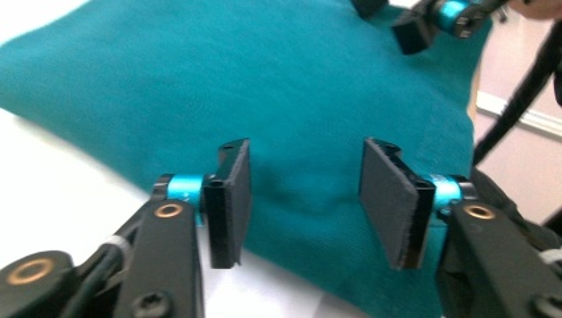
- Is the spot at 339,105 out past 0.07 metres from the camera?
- Yes
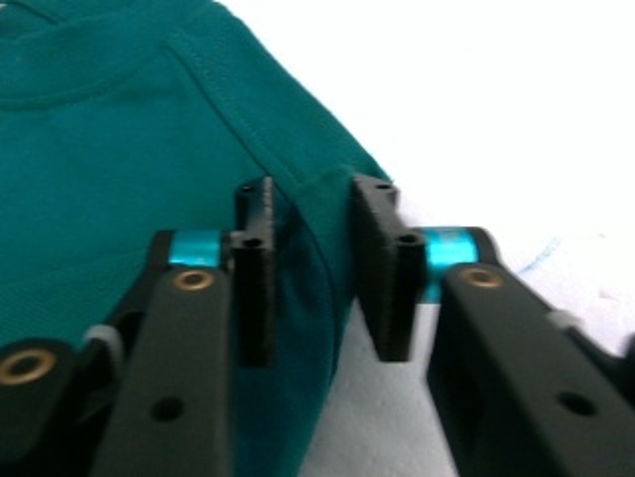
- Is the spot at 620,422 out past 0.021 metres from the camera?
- Yes
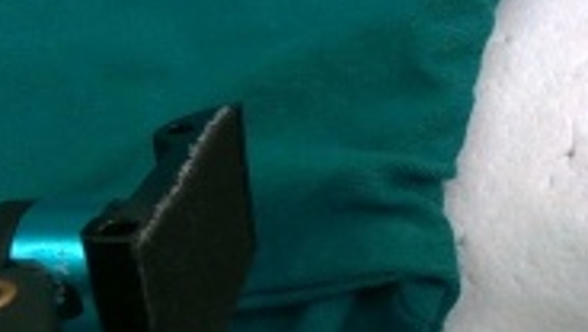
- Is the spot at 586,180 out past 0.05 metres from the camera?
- Yes
